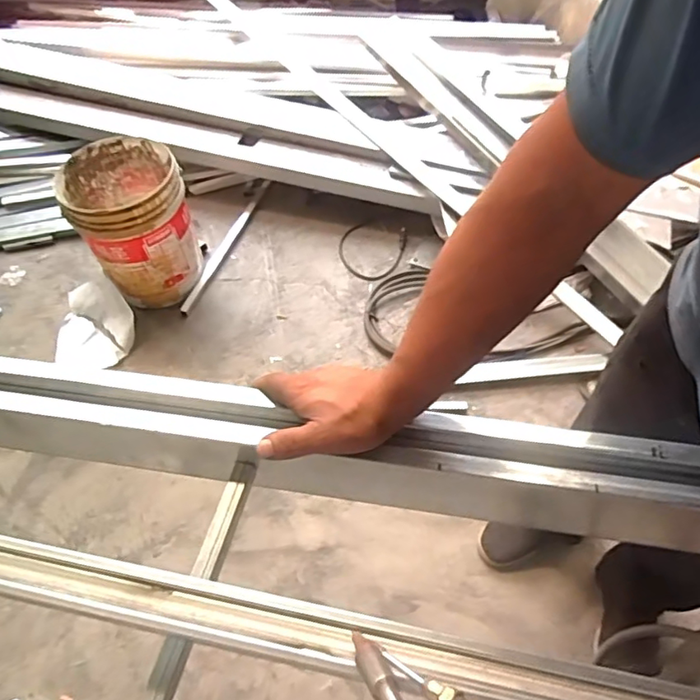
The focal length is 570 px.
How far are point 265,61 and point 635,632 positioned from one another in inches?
86.16

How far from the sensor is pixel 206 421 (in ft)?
1.79

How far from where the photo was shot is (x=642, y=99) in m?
0.27

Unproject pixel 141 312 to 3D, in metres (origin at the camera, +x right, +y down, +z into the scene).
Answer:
(-0.627, -0.113, 1.701)

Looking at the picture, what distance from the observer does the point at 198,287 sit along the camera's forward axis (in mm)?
1746

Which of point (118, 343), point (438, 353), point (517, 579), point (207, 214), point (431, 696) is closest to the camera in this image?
point (431, 696)

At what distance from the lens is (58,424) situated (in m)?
0.56

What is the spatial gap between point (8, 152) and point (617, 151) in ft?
7.66

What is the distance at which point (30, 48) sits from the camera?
2272 mm

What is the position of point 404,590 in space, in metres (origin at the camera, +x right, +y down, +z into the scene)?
(0.115, 0.506, 1.193)

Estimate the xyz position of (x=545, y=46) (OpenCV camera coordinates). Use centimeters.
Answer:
(73.3, -113.7, 212.2)

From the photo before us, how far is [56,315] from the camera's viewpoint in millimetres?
1770

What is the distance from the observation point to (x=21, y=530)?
134.6cm

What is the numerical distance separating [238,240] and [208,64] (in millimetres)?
949

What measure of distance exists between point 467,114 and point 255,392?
5.071 ft

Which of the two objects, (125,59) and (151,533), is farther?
(125,59)

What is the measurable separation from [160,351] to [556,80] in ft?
5.64

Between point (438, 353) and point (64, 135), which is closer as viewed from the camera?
point (438, 353)

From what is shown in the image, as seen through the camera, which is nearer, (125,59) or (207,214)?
(207,214)

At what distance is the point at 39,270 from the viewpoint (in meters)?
1.87

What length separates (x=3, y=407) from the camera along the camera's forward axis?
1.875 feet

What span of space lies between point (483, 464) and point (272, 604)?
0.692ft

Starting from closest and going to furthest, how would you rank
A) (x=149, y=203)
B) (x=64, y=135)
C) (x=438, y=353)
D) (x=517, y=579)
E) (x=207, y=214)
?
1. (x=438, y=353)
2. (x=517, y=579)
3. (x=149, y=203)
4. (x=207, y=214)
5. (x=64, y=135)
